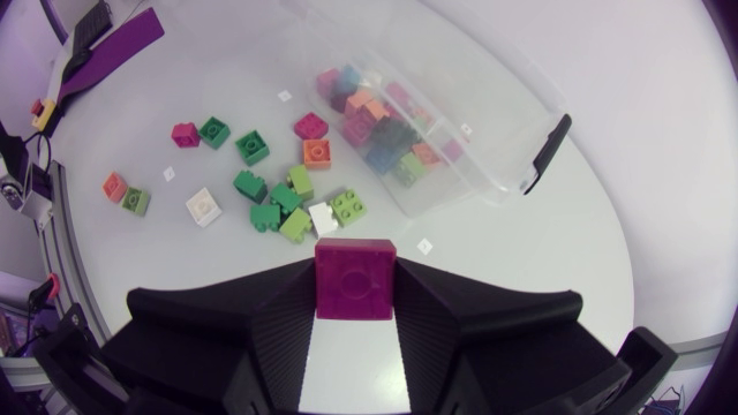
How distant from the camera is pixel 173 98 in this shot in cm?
32.5

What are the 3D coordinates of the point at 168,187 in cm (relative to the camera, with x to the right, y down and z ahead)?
(-24.9, -0.9, 27.9)

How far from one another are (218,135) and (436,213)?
0.967ft

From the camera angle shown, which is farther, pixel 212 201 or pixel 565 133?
pixel 212 201

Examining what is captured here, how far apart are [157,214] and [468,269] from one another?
408 millimetres

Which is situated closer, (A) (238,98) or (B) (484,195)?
(B) (484,195)

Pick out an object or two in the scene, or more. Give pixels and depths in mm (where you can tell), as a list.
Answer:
- orange brick (113, 186)
- light green brick (136, 201): 247 mm
- clear tub (497, 141)
- red brick (183, 134): 275 mm
- white brick (203, 206): 260 mm
- magenta brick (354, 280): 96 mm

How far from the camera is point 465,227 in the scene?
325 millimetres

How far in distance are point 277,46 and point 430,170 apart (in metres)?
0.359

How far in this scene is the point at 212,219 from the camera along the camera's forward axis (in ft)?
0.896

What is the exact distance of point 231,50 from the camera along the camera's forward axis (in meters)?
0.375

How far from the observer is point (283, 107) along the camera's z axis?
34.5cm

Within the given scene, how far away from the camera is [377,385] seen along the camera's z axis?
0.241m

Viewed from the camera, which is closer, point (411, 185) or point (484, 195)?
point (484, 195)

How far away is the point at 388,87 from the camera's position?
6.48 inches

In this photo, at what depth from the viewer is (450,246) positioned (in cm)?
31.2

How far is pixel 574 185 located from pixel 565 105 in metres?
0.306

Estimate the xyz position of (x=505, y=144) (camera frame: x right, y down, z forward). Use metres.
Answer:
(0.186, -0.063, 0.291)
